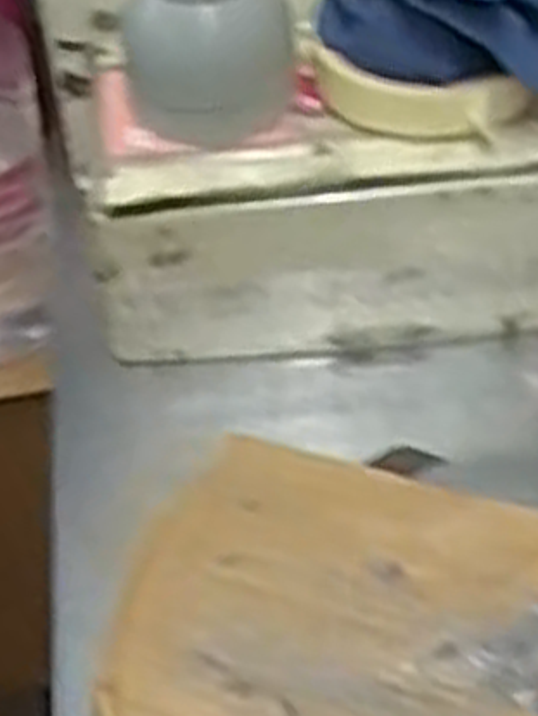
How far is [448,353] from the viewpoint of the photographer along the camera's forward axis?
58.6cm

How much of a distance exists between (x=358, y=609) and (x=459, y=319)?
0.148 m

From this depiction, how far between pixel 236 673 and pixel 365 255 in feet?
0.577

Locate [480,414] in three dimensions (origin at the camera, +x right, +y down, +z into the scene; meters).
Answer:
(0.088, 0.024, 0.579)

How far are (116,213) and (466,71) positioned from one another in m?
0.142

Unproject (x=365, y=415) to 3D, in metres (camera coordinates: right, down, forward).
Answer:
(0.040, 0.024, 0.570)

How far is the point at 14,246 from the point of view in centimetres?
68.9

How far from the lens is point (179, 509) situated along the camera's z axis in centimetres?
52.4

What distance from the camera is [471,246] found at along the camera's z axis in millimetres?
548

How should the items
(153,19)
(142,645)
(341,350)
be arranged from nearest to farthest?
(142,645), (153,19), (341,350)

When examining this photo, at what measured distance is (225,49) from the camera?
20.75 inches

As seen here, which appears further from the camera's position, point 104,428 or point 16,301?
point 16,301

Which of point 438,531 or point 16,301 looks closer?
point 438,531

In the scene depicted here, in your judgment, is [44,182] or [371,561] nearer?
[371,561]

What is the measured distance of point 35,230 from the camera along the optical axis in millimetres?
683

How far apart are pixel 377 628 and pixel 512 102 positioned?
206mm

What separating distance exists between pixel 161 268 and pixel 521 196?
0.143 m

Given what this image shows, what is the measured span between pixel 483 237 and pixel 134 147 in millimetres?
142

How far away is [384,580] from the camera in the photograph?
0.491 m

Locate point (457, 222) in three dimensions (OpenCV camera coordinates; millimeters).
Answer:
(74, -53, 541)

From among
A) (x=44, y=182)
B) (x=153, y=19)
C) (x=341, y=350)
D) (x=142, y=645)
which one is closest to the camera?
(x=142, y=645)

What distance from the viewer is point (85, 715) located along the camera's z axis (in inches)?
18.11

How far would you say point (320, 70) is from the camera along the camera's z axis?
1.838ft
